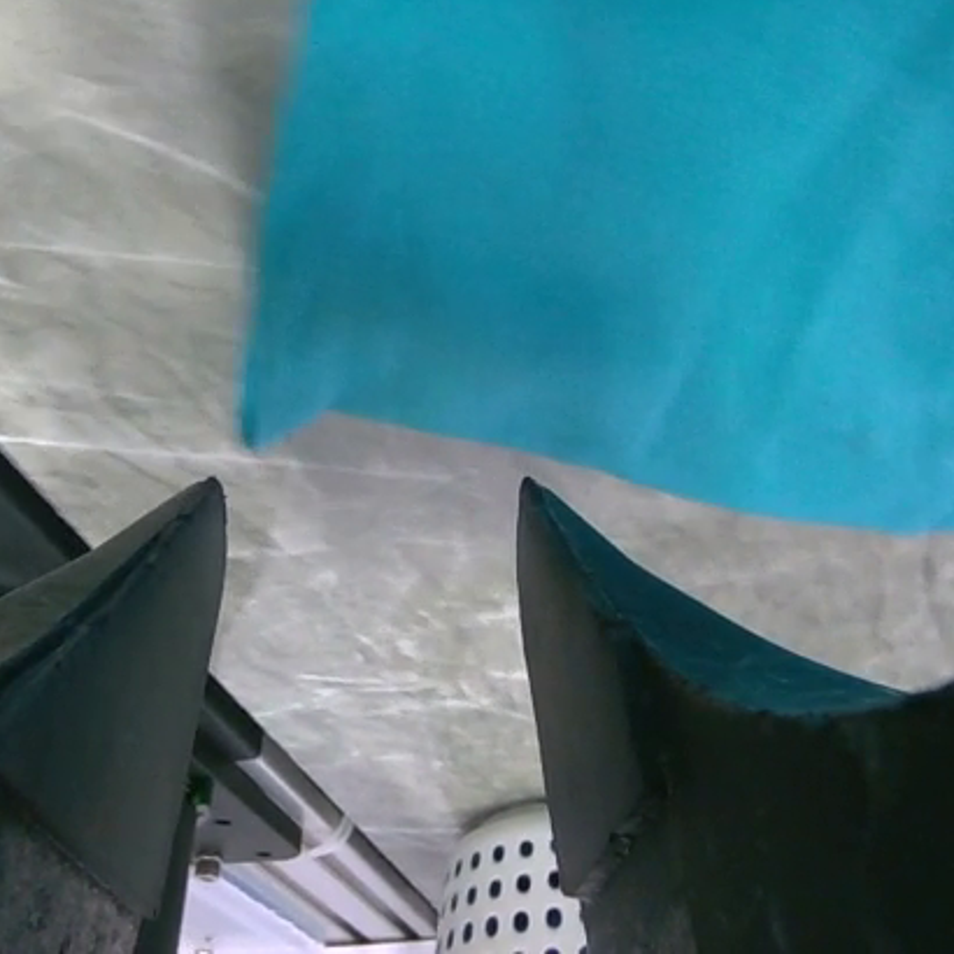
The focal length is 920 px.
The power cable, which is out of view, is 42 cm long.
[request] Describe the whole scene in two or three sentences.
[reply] A piece of teal-blue fabric lies on a mottled grey surface, filling much of the upper right. Two dark, pointed gripper fingers reach in from below. Near the bottom edge are a white object with dark round holes and part of a metal frame.
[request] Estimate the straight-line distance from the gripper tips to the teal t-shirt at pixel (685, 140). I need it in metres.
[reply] The teal t-shirt at pixel (685, 140) lies roughly 0.073 m from the fingertips.
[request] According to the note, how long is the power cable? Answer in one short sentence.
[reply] The power cable is 42 cm long.
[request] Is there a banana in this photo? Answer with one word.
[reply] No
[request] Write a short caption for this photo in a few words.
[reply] Gripper fingers near teal-blue fabric
